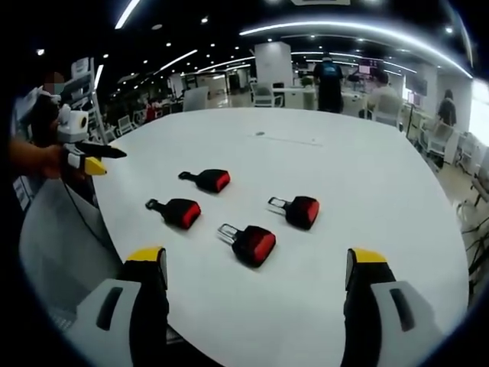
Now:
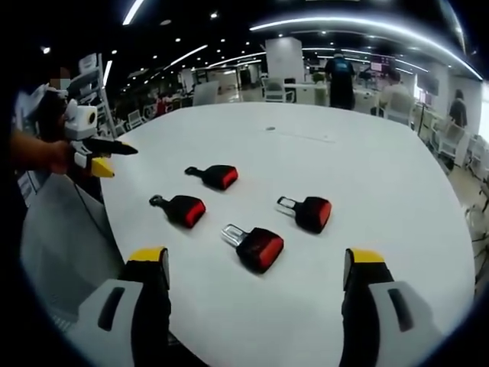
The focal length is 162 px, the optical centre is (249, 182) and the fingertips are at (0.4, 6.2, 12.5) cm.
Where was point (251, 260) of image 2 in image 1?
[246, 256]
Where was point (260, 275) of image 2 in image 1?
[255, 269]
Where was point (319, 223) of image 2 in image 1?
[308, 220]
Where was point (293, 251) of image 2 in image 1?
[285, 247]
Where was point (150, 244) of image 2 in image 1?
[148, 244]
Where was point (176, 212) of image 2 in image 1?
[173, 215]
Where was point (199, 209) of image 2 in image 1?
[195, 211]
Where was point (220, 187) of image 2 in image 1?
[214, 190]
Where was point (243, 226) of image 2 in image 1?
[237, 225]
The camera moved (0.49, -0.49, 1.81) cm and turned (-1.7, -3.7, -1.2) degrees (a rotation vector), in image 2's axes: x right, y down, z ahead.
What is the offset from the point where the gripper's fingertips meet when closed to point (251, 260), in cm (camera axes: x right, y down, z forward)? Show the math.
In image 1: (246, 256)
Lens distortion: too large to triangulate
Depth ≈ 18.4 cm
Right of the camera ≈ 0.3 cm
Down from the camera ≈ 9.7 cm
From the fingertips = (right, down, depth) − fingertips = (0.3, 9.7, 18.4) − (0.4, 6.2, 12.5) = (-0.1, 3.5, 5.9) cm
If I closed now, would that point be between the fingertips? no
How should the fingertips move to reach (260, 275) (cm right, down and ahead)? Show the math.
In image 1: (255, 269)
Lens distortion: too large to triangulate
Depth ≈ 18.4 cm
Right of the camera ≈ 1.5 cm
Down from the camera ≈ 12.1 cm
From the fingertips = (right, down, depth) − fingertips = (1.5, 12.1, 18.4) − (0.4, 6.2, 12.5) = (1.1, 5.9, 5.9) cm
If I closed now, would that point be between the fingertips? no
